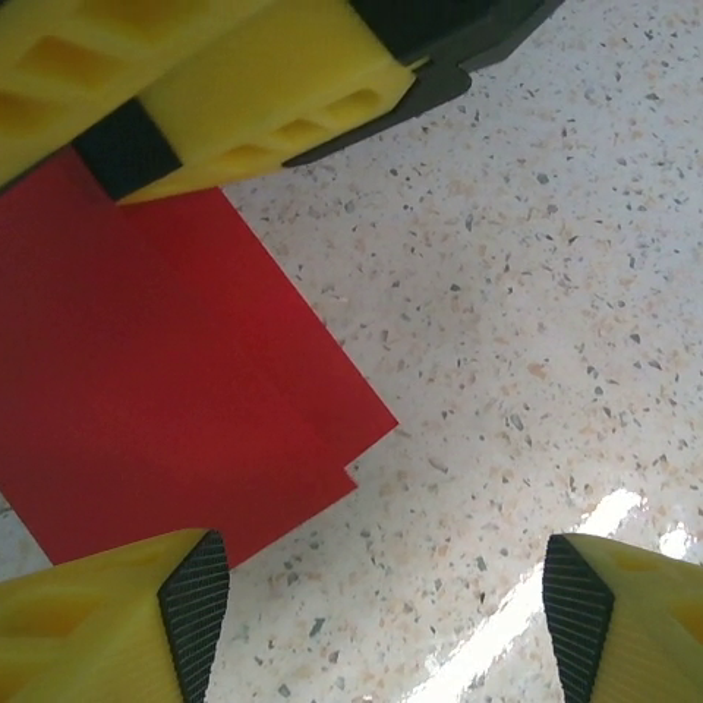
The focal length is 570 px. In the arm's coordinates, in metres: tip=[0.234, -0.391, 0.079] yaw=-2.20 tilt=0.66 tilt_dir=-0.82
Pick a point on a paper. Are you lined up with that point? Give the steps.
Paper: at (131, 381)
Where the gripper would land, going straight down: (352, 515)
Offset right in the image ≈ -0.061 m
Offset up in the image ≈ 0.036 m
Image right, in the arm's axes = (cos(yaw), sin(yaw)) = (cos(-2.20), sin(-2.20)) = (-0.589, -0.808)
Image up, in the arm's axes = (-sin(yaw), cos(yaw)) = (0.808, -0.589)
Move = offset right × image right + offset up × image up = -0.061 × (-0.589, -0.808) + 0.036 × (0.808, -0.589) = (0.065, 0.028) m
New position = tip + move = (0.234, -0.391) + (0.065, 0.028) = (0.299, -0.363) m
Length of the move = √(0.065² + 0.028²) = 0.071 m
Lined up (within 0.02 m)? 0.071 ≥ 0.02, so no
